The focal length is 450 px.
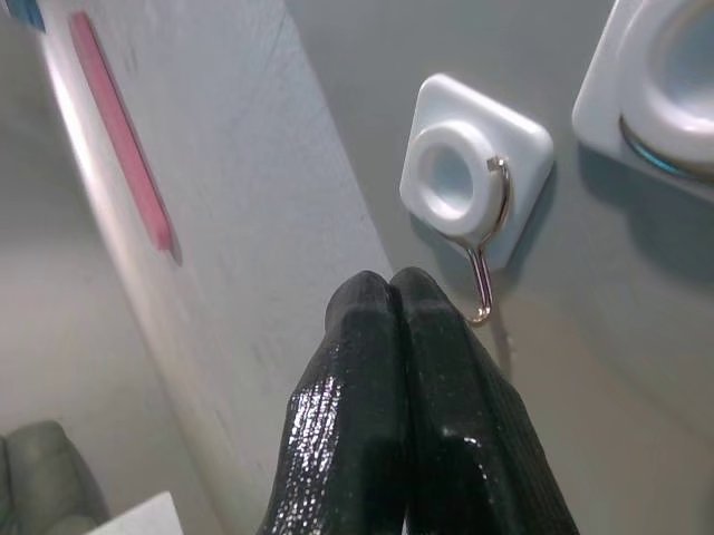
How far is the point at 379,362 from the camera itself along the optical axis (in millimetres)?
65

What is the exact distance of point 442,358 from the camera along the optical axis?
6.6 cm

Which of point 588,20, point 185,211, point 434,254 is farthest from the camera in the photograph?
point 185,211

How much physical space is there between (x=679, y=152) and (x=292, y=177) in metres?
0.171

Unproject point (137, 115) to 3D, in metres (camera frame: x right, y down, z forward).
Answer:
(-0.220, -0.150, 0.459)

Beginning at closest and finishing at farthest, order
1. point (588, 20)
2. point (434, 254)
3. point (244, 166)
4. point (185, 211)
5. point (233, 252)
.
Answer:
1. point (588, 20)
2. point (434, 254)
3. point (244, 166)
4. point (233, 252)
5. point (185, 211)

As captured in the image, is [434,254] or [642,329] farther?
[434,254]

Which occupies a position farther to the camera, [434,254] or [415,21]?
[434,254]

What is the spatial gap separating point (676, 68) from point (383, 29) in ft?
0.268

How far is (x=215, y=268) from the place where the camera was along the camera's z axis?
0.419m

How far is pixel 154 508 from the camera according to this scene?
0.855m

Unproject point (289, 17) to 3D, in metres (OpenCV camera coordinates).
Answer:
(-0.025, -0.095, 0.174)

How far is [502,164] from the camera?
10.4 centimetres

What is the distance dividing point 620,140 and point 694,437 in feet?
0.205

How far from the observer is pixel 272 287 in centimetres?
30.5

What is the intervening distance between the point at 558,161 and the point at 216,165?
26.0 centimetres

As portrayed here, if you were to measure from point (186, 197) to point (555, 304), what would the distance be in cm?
36.8

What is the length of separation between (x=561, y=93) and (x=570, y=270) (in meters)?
0.040

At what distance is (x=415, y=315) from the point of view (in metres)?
0.075

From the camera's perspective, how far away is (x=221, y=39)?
23.2 centimetres

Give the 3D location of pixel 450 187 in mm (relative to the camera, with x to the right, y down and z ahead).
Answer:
(24, -20, 117)

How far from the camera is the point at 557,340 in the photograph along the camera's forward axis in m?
0.114

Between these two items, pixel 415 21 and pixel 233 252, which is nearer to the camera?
pixel 415 21
